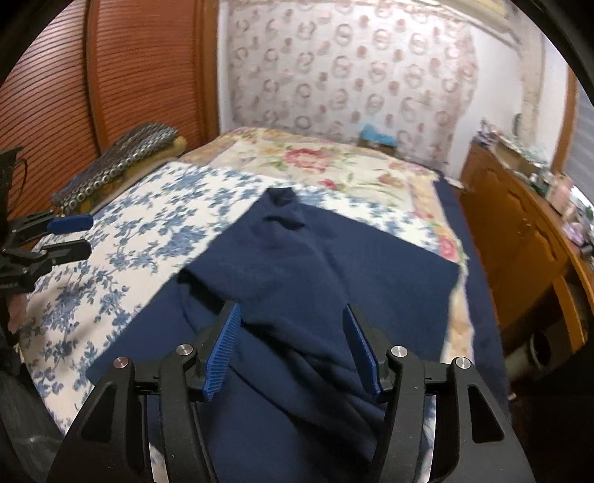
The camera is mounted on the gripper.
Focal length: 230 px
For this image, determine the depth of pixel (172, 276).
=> roughly 225 mm
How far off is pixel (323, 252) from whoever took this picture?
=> roughly 256 mm
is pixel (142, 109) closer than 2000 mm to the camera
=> yes
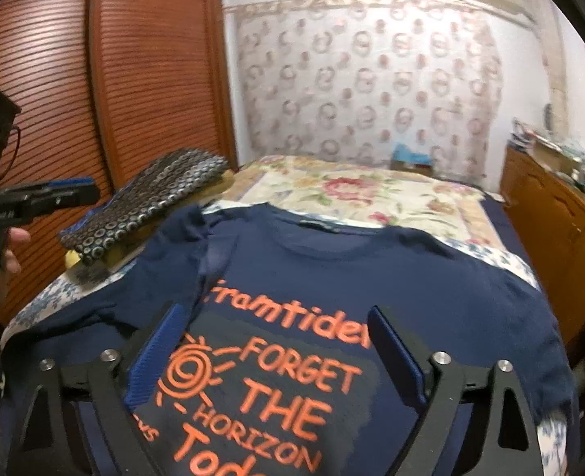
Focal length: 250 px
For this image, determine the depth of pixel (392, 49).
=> roughly 1418 mm
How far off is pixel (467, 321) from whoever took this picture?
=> roughly 200 mm
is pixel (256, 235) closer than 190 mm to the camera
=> no
